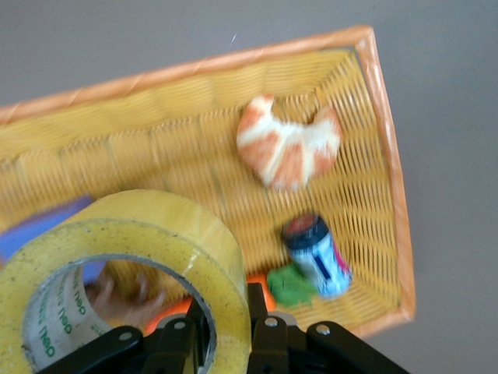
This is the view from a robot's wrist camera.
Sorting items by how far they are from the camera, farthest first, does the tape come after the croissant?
yes
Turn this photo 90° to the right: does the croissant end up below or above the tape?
below
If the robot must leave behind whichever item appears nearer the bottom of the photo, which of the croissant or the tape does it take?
the croissant
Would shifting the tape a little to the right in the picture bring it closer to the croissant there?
yes
